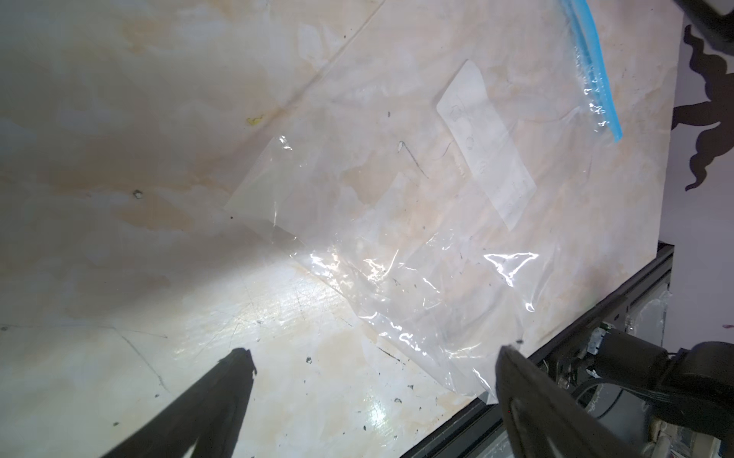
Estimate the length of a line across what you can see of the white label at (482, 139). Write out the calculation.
Real size ~ 13.8 cm
Opposite edges: (453, 79), (520, 217)
Size in pixels = sqrt((520 - 453)**2 + (217 - 79)**2) = 153 px
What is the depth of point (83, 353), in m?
0.11
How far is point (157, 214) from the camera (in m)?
0.12
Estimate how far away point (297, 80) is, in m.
0.14
